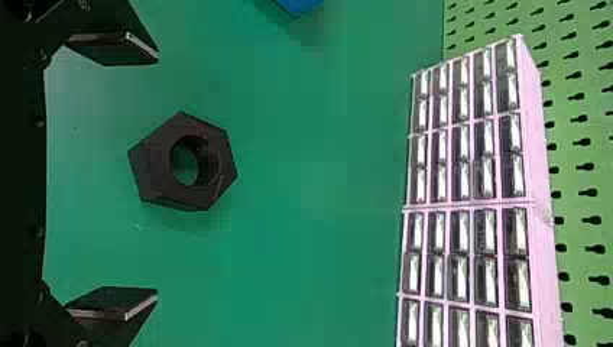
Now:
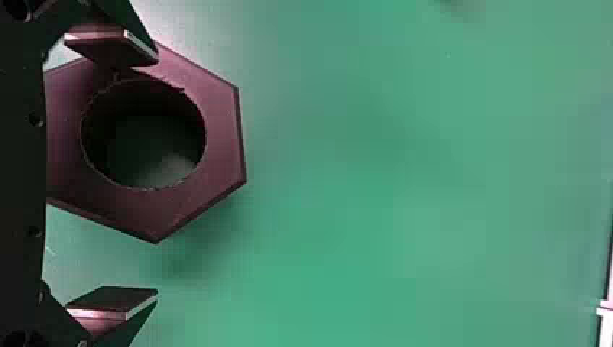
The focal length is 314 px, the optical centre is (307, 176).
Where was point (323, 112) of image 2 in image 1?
[252, 127]
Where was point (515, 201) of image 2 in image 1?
[358, 160]
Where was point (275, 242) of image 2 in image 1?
[241, 204]
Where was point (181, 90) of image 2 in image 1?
[203, 137]
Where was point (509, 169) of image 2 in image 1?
[353, 143]
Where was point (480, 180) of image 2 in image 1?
[339, 151]
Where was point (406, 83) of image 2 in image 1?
[294, 101]
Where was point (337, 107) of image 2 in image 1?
[259, 123]
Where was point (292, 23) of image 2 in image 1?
[227, 76]
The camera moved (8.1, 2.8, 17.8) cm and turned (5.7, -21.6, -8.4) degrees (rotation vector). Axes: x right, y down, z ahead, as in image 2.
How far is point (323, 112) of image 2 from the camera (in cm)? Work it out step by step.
In image 1: (252, 127)
Lens distortion: small
Corrected for the turn = (252, 127) rotated by (-5.7, 21.6, 8.4) degrees = (377, 160)
Shift in x = 377 - 323 = 54 px
Pixels from centre = 377 - 307 = 70 px
Depth = (focal length * move right - pixels from centre * move ahead) / shift = (314 * 8.1 - 70 * 17.8) / 54 = (2543.4 - 1246) / 54 = 1297.4 / 54 = 24.0 cm
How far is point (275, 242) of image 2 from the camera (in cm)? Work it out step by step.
In image 1: (241, 204)
Lens distortion: small
Corrected for the turn = (241, 204) rotated by (-5.7, 21.6, 8.4) degrees = (355, 234)
Shift in x = 355 - 275 = 80 px
Pixels from centre = 355 - 307 = 48 px
Depth = (focal length * move right - pixels from centre * move ahead) / shift = (314 * 8.1 - 48 * 17.8) / 80 = (2543.4 - 854.4) / 80 = 1689 / 80 = 21.1 cm
